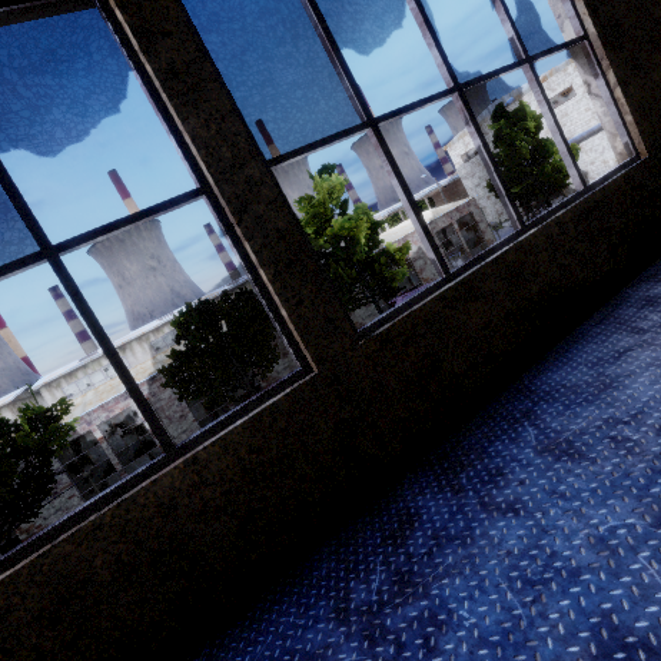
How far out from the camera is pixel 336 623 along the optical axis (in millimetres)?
2208

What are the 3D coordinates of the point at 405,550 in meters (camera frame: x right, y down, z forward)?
(0.40, 1.13, 2.42)

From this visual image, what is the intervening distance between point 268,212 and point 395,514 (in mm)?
1991

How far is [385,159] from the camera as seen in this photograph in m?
3.31

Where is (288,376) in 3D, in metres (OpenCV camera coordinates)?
(-0.26, 0.28, 2.92)

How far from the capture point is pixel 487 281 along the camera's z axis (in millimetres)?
3495

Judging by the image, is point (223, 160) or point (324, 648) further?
point (223, 160)

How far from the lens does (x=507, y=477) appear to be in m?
2.53

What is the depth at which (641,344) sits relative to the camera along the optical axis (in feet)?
10.1

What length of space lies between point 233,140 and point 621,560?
9.37 ft

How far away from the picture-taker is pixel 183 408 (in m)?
23.1

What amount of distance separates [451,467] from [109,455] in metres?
22.3

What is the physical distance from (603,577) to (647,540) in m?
0.23

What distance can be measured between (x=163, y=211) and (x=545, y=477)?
257 cm

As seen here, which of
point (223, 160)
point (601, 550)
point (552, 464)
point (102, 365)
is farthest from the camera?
point (102, 365)

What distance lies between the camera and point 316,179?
2027 cm

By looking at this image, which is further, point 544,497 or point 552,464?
point 552,464

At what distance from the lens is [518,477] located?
2474mm

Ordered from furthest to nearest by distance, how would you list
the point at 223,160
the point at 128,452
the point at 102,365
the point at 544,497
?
the point at 102,365 → the point at 128,452 → the point at 223,160 → the point at 544,497

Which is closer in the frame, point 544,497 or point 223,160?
point 544,497

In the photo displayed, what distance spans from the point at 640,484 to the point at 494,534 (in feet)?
2.23

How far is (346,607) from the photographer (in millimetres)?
2266

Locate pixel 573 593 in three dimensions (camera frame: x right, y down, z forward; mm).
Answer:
(905, 970, 1715)
